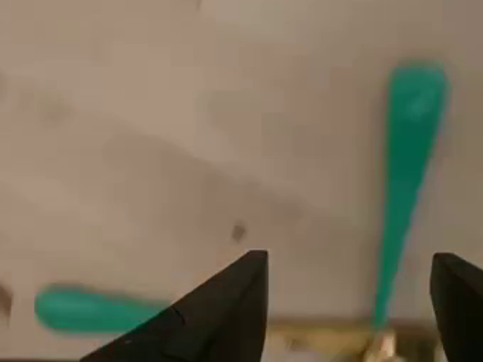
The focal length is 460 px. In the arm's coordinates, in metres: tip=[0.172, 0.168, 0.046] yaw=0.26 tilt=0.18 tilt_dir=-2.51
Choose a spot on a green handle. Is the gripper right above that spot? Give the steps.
Green handle: pixel (74, 308)
Going straight down, the gripper lands at: (366, 180)
Error right in the image ~ -0.123 m
Error up in the image ~ -0.068 m
Image right, in the arm's axes = (cos(yaw), sin(yaw)) = (cos(0.26), sin(0.26)) = (0.966, 0.257)
Image up, in the arm's axes = (-sin(yaw), cos(yaw)) = (-0.257, 0.966)
Move = error right * image right + error up * image up = -0.123 * (0.966, 0.257) + (-0.068) * (-0.257, 0.966) = (-0.101, -0.097) m
New position = tip + move = (0.172, 0.168) + (-0.101, -0.097) = (0.071, 0.071) m
Length of the move = sqrt((-0.101)**2 + (-0.097)**2) = 0.140 m
Lined up (within 0.02 m)? 0.140 >= 0.02, so no
